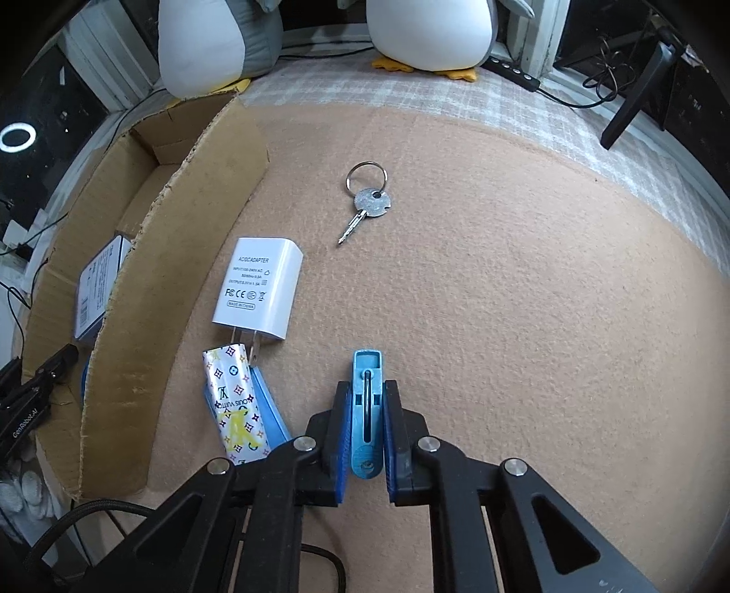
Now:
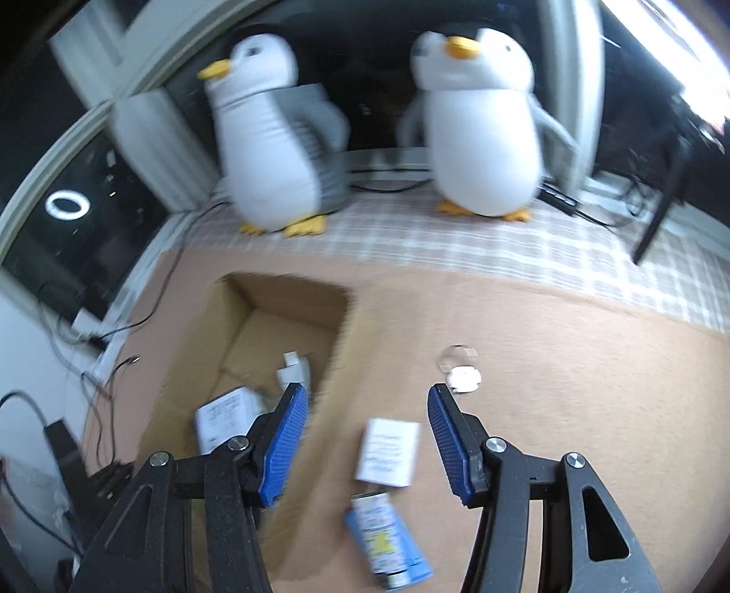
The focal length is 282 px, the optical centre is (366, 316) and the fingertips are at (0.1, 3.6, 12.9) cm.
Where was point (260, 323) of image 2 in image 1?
[159, 176]
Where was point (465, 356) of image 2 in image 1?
[374, 177]
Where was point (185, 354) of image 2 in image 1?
[78, 213]
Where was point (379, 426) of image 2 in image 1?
[245, 247]
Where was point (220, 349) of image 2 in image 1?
[116, 210]
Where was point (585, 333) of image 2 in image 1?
[543, 181]
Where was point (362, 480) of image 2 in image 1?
[219, 325]
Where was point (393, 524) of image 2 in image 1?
[253, 398]
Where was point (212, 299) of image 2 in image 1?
[114, 153]
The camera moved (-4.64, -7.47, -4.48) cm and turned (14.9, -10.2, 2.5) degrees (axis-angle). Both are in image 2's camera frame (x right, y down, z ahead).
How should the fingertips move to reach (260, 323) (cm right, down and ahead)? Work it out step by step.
Same point in image 1: (159, 176)
Lens distortion: too large to triangulate
Depth by eye ≈ 29.2 cm
Right of the camera ≈ -11.5 cm
Down from the camera ≈ 0.7 cm
Offset = (right, down, depth) − fingertips = (-11.5, 0.7, 29.2) − (0.1, 3.6, 12.9) = (-11.6, -2.9, 16.3) cm
Between the fingers? no
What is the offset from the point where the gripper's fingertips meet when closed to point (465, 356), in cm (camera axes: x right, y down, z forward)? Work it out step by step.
Same point in image 1: (374, 177)
Lens distortion: too large to triangulate
Depth by eye ≈ 21.8 cm
Right of the camera ≈ 8.0 cm
Down from the camera ≈ 3.2 cm
Offset = (right, down, depth) − fingertips = (8.0, 3.2, 21.8) − (0.1, 3.6, 12.9) = (7.9, -0.4, 8.9) cm
Between the fingers? no
